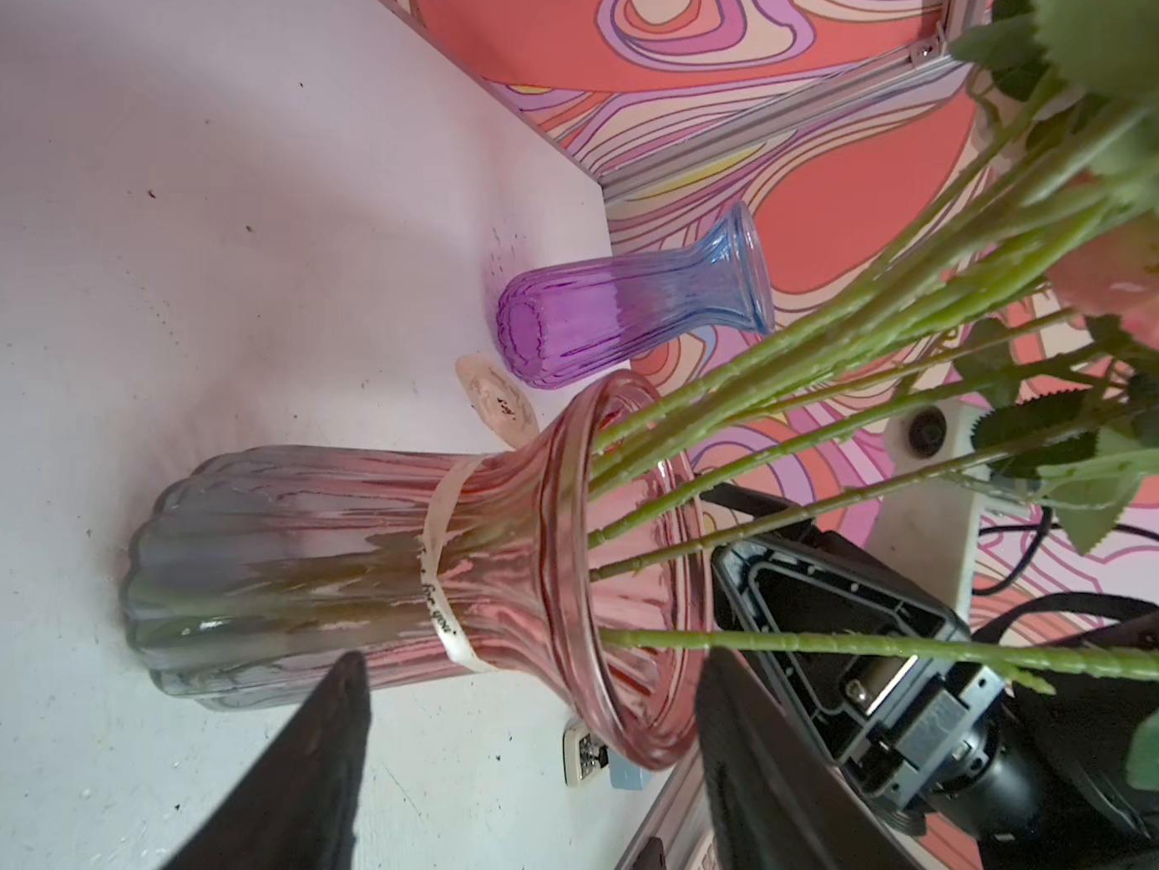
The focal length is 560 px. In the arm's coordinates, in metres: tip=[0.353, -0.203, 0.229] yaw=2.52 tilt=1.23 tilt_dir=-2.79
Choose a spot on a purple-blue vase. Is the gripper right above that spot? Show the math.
Purple-blue vase: pixel (623, 307)
Going straight down, the gripper lands at: (7, 667)
Gap right in the image ≈ 0.297 m
Gap up in the image ≈ 0.241 m
Image right, in the arm's axes = (cos(yaw), sin(yaw)) = (cos(2.52), sin(2.52)) = (-0.813, 0.582)
Image up, in the arm's axes = (-sin(yaw), cos(yaw)) = (-0.582, -0.813)
Move = gap right × image right + gap up × image up = 0.297 × (-0.813, 0.582) + 0.241 × (-0.582, -0.813) = (-0.382, -0.023) m
Target = tip + move = (0.353, -0.203) + (-0.382, -0.023) = (-0.029, -0.226) m
Length of the move = √((-0.382)² + (-0.023)²) = 0.383 m
Lined up (within 0.02 m)? 0.383 ≥ 0.02, so no
